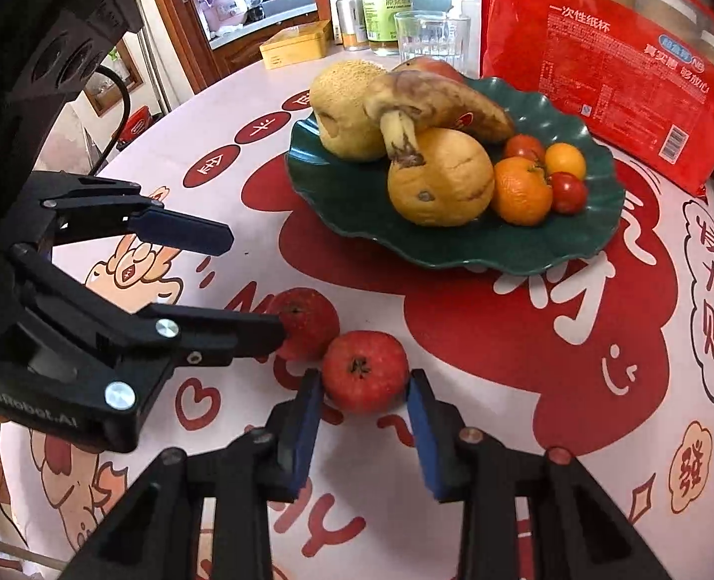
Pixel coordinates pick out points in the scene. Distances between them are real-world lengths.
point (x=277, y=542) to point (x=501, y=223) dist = 8 inches.
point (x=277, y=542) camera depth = 4 inches.
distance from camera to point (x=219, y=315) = 4 inches.
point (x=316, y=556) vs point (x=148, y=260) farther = Point (x=148, y=260).
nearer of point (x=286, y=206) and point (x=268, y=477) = Point (x=268, y=477).
